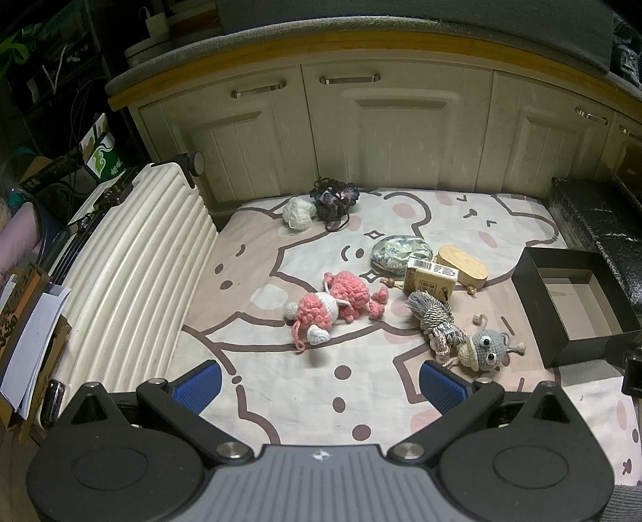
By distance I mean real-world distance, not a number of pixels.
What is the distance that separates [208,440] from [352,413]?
299 mm

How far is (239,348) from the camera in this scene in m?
0.419

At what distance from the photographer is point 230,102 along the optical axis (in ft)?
1.530

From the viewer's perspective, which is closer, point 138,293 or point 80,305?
point 80,305

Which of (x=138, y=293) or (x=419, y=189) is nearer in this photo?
(x=138, y=293)

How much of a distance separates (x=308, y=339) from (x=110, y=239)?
31.2cm

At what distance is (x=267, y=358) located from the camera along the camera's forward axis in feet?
1.318

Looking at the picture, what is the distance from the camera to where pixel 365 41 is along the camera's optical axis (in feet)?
1.131

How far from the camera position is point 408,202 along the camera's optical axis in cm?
57.5

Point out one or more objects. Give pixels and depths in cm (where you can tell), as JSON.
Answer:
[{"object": "patterned pouch", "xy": [395, 251], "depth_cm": 45.7}, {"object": "wooden case", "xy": [462, 267]}]

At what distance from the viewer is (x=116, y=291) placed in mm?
325

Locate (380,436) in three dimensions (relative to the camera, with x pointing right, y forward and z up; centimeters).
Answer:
(6.6, 31.3, -16.2)

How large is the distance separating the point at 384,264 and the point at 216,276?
29.9 centimetres

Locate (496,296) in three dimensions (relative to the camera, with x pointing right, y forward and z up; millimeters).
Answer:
(275, 418, -3)

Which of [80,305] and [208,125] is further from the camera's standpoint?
[208,125]

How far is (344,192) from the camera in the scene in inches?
21.77

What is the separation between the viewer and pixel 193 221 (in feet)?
1.692

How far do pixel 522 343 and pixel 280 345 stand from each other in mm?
344
